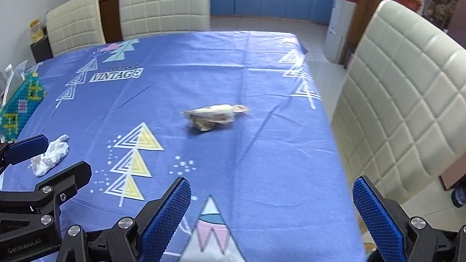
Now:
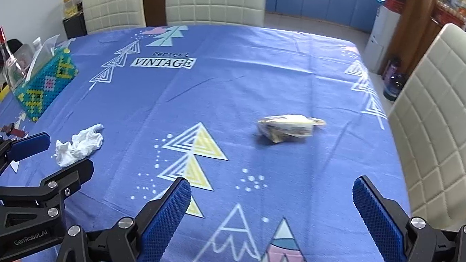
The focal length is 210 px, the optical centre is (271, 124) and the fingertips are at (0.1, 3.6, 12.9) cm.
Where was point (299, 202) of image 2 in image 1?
[224, 181]
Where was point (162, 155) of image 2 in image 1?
[114, 153]
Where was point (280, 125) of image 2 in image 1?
[202, 114]
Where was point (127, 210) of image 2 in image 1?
[89, 203]
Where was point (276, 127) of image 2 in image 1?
[199, 116]
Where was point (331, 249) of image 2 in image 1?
[256, 223]
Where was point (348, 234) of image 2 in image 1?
[274, 208]
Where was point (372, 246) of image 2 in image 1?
[301, 219]
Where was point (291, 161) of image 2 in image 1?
[218, 146]
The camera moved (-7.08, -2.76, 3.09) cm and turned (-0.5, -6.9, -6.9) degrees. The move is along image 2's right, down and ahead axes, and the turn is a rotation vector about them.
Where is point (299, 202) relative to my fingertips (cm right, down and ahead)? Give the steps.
Same point in image 1: (224, 181)
Lens distortion: too large to triangulate
Depth by eye ≈ 23.5 cm
Right of the camera ≈ 3.4 cm
Down from the camera ≈ 9.3 cm
From the fingertips = (right, down, depth) − fingertips = (3.4, 9.3, 23.5) − (0.1, 3.6, 12.9) = (3.3, 5.7, 10.6) cm
Between the fingers? no
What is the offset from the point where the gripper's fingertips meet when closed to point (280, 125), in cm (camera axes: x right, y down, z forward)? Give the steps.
Same point in image 1: (202, 114)
Lens distortion: too large to triangulate
Depth by eye ≈ 25.9 cm
Right of the camera = (x − centre x) × depth / focal length = (280 − 271) × 25.9 / 210 = 1.1 cm
Down from the camera = (y − centre y) × depth / focal length = (125 − 124) × 25.9 / 210 = 0.1 cm
From the fingertips = (right, down, depth) − fingertips = (1.1, 0.1, 25.9) − (0.1, 3.6, 12.9) = (1.0, -3.5, 13.0) cm
Between the fingers? no
